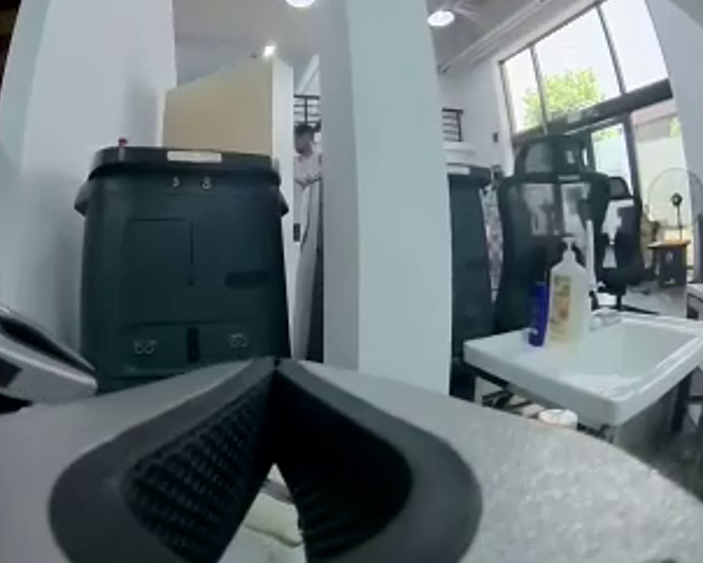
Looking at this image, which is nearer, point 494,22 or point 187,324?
point 187,324

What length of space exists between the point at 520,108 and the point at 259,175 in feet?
20.985

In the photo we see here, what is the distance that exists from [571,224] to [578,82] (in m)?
5.183

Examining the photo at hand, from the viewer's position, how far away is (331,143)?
2.474 ft

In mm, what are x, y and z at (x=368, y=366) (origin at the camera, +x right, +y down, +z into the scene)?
(35, 162, 699)

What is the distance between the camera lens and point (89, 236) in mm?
707

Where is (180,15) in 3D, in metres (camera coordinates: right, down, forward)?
(-2.700, -4.327, 4.258)

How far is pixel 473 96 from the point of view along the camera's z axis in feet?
18.959

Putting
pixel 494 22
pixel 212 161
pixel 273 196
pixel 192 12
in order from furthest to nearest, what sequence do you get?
1. pixel 494 22
2. pixel 192 12
3. pixel 273 196
4. pixel 212 161

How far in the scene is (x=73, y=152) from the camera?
2.766 ft

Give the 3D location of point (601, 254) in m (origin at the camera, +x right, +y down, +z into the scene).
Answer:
(1.036, -0.066, 1.381)

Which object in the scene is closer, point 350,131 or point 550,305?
point 350,131

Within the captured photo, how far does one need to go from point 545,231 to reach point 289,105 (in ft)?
5.004

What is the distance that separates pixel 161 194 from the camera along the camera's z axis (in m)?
0.731

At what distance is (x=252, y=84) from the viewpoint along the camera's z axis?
5.810 ft

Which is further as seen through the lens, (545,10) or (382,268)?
(545,10)

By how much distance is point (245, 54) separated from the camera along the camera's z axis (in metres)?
4.892

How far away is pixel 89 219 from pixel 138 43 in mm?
1461

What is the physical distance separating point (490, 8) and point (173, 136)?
5.677m

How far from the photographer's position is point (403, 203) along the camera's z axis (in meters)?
0.685

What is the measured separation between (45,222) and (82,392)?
0.850 meters

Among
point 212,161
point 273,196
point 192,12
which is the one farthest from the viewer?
point 192,12

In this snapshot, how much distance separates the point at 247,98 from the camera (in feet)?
5.873
